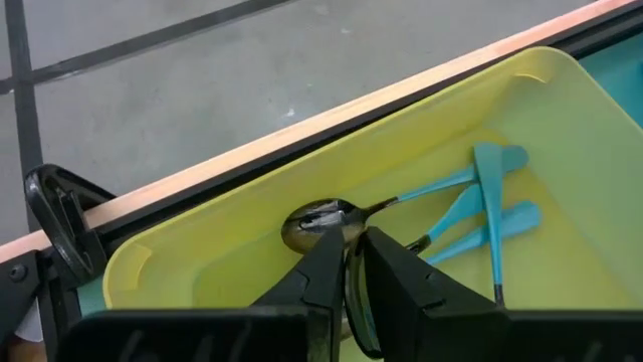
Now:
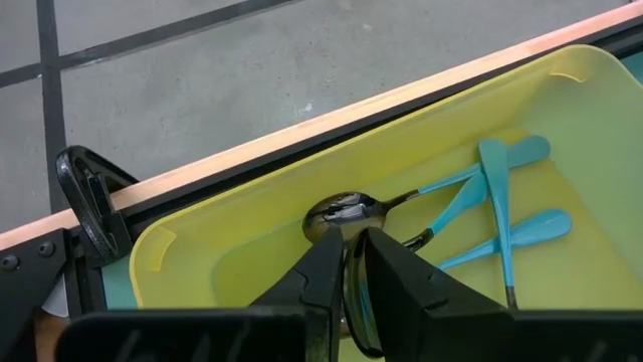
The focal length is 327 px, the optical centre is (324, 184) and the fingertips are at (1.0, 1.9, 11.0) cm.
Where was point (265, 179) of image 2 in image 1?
[244, 188]
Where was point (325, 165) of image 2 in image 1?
[303, 171]
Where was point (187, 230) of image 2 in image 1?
[164, 245]
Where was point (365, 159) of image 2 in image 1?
[344, 164]
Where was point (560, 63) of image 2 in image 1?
[523, 65]
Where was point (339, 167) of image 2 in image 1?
[318, 172]
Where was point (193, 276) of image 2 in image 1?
[172, 291]
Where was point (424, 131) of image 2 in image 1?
[397, 135]
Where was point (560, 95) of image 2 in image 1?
[526, 95]
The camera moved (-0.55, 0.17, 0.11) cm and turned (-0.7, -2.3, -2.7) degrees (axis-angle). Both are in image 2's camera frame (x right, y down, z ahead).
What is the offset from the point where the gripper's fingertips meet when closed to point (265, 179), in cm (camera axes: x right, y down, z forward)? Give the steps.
Same point in image 1: (244, 188)
Lens distortion: small, but the point shifts too little to triangulate reliably
Depth ≈ 15.6 cm
Right of the camera = (x − centre x) × depth / focal length = (265 − 324) × 15.6 / 327 = -2.8 cm
Down from the camera = (y − centre y) × depth / focal length = (179 − 184) × 15.6 / 327 = -0.2 cm
Offset = (right, down, depth) − fingertips = (-2.8, -0.2, 15.6) − (1.0, 1.9, 11.0) = (-3.8, -2.1, 4.6) cm
Between the fingers? no
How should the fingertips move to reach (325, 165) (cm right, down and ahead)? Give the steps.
Same point in image 1: (303, 171)
Lens distortion: small
Without the rotation = (303, 171) rotated by (0.7, 2.3, 2.7) degrees = (317, 166)
Disparity in x = 317 − 325 = -8 px, too small to triangulate
Depth ≈ 16.8 cm
Right of the camera = (x − centre x) × depth / focal length = (325 − 324) × 16.8 / 327 = 0.1 cm
Down from the camera = (y − centre y) × depth / focal length = (165 − 184) × 16.8 / 327 = -1.0 cm
Offset = (right, down, depth) − fingertips = (0.1, -1.0, 16.8) − (1.0, 1.9, 11.0) = (-0.9, -2.9, 5.8) cm
Between the fingers? no
